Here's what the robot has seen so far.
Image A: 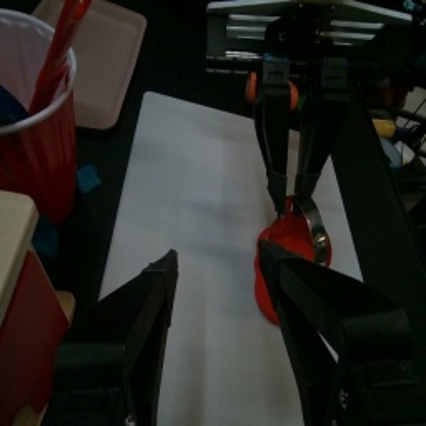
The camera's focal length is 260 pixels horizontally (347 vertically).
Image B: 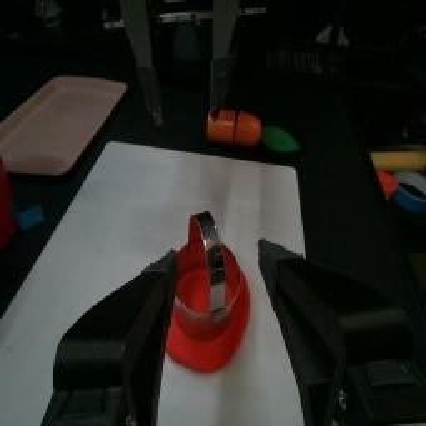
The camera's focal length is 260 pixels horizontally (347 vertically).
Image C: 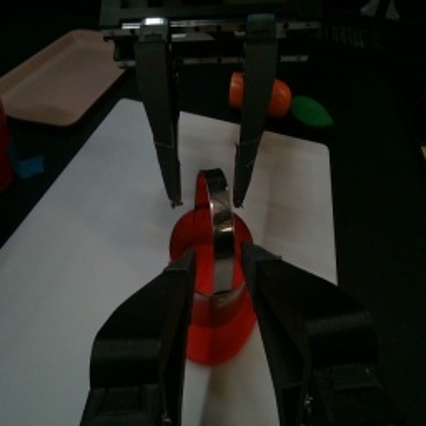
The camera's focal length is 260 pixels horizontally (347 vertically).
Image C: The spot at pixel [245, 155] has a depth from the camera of 17.8 cm.
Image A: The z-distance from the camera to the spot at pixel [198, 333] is 22.2 cm.
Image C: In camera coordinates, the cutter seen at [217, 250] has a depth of 14.2 cm.
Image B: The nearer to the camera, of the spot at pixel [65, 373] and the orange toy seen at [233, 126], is the spot at pixel [65, 373].
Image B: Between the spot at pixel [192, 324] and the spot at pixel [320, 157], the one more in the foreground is the spot at pixel [192, 324].
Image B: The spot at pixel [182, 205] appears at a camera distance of 30.8 cm.
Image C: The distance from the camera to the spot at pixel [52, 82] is 36.7 cm.
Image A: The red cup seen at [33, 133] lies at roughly 15.8 cm from the camera.
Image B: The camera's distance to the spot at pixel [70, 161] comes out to 34.1 cm.
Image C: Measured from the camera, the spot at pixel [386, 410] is 6.4 cm away.
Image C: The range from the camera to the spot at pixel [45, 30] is 48.6 cm.
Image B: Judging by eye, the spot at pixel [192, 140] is 38.8 cm from the camera.
